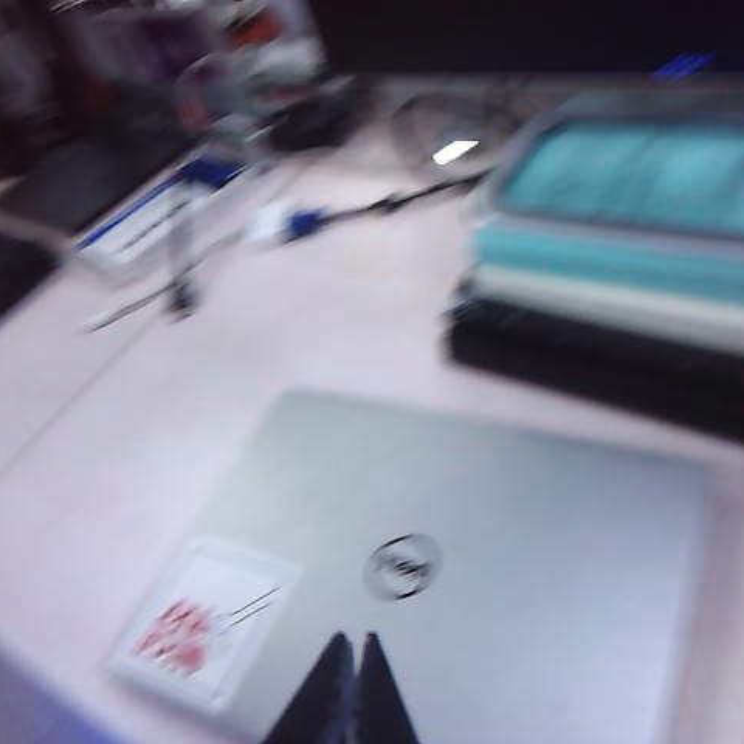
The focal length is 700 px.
how wide would u say the logo at 400,566 is
(Unit: metres)

0.046

Distance, the lid at 512,543 to the logo at 400,566, in metres?

0.070

At what distance from the camera does the logo at 400,566 appear, in metres?

0.431

